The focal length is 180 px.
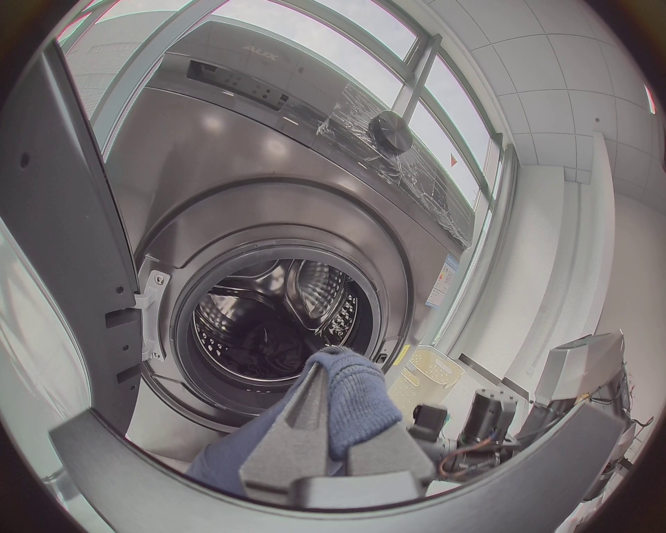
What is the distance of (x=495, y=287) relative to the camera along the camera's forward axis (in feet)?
5.392

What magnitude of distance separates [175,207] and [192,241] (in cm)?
4.0

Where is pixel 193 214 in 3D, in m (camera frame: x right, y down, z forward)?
(-0.142, -0.052, 0.153)

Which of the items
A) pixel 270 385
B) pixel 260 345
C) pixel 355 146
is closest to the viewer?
pixel 355 146

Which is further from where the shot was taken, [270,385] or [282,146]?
[270,385]

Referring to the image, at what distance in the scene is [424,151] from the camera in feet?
0.765

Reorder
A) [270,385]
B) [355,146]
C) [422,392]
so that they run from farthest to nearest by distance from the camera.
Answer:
[422,392] → [270,385] → [355,146]

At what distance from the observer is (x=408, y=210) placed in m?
0.243

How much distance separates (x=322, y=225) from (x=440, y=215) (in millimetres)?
199

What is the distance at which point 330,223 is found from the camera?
0.217 m

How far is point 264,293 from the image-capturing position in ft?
1.604

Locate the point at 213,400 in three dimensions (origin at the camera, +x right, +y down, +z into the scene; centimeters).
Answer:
(-18.9, 21.3, 21.0)

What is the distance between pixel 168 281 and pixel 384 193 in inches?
11.02

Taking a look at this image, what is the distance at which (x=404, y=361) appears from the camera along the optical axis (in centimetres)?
36.1

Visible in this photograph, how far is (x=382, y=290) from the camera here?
0.918 feet

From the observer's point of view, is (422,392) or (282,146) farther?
(422,392)

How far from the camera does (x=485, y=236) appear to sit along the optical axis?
1701mm

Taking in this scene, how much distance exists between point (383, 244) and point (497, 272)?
2.335 m

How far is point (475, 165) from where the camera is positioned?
137.7cm

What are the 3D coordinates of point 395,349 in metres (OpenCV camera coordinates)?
(0.129, 0.172, 0.339)

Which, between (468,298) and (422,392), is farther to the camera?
(468,298)

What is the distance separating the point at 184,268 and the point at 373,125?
10.84 inches

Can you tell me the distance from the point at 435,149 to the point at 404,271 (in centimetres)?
148.0
